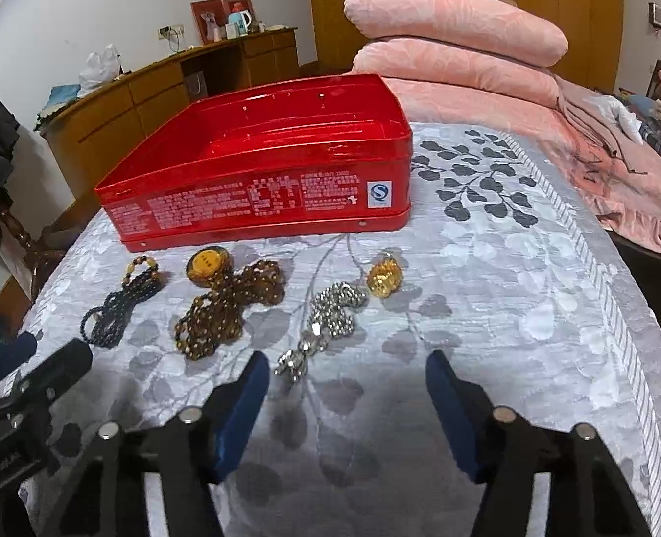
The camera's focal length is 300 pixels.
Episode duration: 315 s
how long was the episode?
The episode lasted 315 s.

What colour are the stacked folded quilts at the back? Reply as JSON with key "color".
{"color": "pink"}

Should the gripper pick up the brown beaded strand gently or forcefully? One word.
Gently

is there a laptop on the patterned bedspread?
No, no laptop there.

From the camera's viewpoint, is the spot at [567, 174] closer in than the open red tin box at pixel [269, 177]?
no

